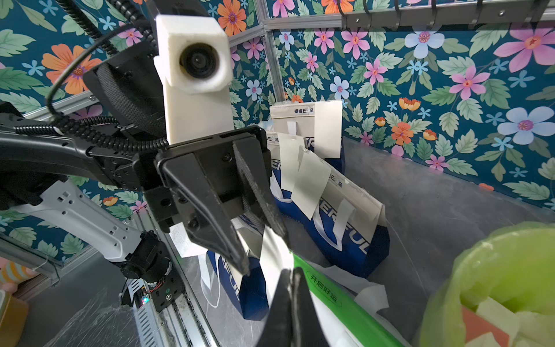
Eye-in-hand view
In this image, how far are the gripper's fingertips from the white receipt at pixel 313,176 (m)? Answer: ~0.295 meters.
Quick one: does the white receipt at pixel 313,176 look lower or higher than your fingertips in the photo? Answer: Higher.
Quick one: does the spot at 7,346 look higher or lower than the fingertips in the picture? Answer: Lower.
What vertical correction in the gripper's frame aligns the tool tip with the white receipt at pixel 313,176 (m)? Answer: 0.095 meters down.
